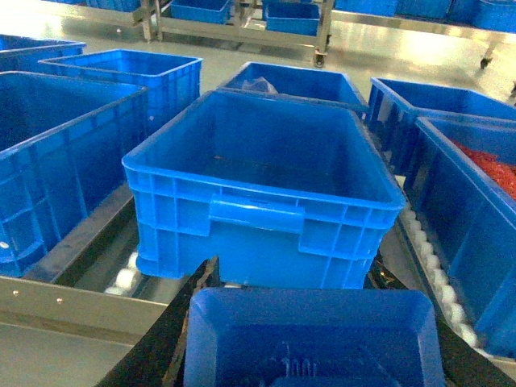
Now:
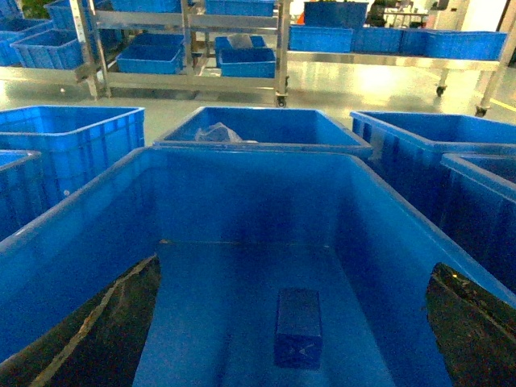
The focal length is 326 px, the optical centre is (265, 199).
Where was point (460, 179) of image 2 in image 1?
[423, 135]
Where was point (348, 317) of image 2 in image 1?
hidden
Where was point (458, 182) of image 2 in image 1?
[421, 137]
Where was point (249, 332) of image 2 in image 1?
hidden
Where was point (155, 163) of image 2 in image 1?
[217, 102]
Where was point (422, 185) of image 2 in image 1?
[403, 139]
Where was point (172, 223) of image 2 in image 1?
[224, 145]
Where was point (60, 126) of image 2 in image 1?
[134, 67]
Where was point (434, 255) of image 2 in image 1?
[368, 161]
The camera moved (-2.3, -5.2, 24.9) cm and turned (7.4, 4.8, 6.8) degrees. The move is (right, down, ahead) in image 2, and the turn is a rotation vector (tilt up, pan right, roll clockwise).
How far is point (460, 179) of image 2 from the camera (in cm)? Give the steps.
Same point in image 1: (423, 135)
Lens distortion: small
With the camera's turn undone = (423, 135) rotated by (-7.4, -4.8, -6.8) degrees = (382, 164)
Shift in x = 382 - 460 = -78 px
Pixels from centre = 382 - 265 = 117 px
Depth = (focal length * move right - pixels from centre * move ahead) / shift = (326 * (-2.3) - 117 * 24.9) / (-78) = (-749.8 - 2913.3) / (-78) = -3663.1 / (-78) = 47.0 cm
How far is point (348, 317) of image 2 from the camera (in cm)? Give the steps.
Same point in image 1: hidden, so can't triangulate
Estimated depth ≈ 39.0 cm
